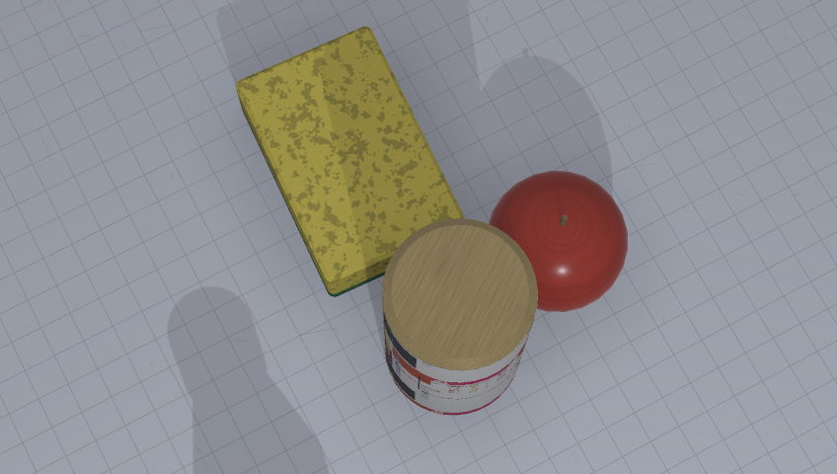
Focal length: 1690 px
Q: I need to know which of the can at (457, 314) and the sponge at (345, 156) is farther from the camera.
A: The sponge.
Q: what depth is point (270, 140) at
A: Approx. 821 millimetres.
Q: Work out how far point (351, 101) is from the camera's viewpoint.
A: Approx. 827 millimetres.
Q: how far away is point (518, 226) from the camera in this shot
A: Approx. 786 millimetres.
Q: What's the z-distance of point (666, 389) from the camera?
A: Approx. 825 millimetres.
